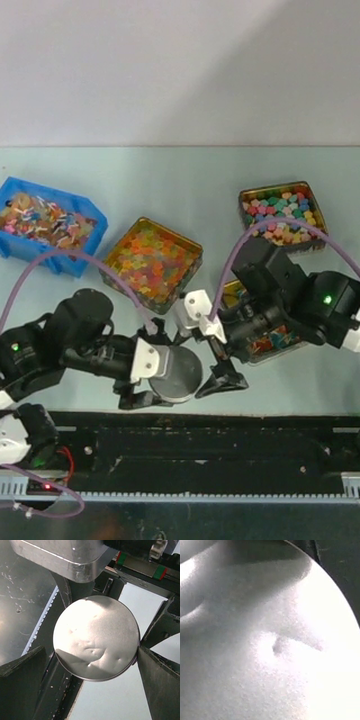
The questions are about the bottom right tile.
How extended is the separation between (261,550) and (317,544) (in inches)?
10.28

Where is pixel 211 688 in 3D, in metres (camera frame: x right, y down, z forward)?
(-0.014, 0.014, 0.092)

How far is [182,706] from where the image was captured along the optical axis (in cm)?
8.9

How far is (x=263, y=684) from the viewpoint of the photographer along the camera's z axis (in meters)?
0.094

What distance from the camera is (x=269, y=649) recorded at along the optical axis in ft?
0.319

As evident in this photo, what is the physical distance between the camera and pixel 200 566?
0.102m

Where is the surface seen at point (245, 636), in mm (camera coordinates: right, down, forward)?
(-6, 2, 97)

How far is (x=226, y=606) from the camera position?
99 mm

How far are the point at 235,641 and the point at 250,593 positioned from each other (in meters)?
0.013

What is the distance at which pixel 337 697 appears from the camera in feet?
0.316

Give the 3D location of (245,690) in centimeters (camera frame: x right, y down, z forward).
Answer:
(-0.6, 1.4, 9.3)

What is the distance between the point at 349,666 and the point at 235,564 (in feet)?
0.125

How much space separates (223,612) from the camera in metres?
0.099

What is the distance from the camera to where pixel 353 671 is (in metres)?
0.099

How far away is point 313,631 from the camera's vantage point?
3.97 inches
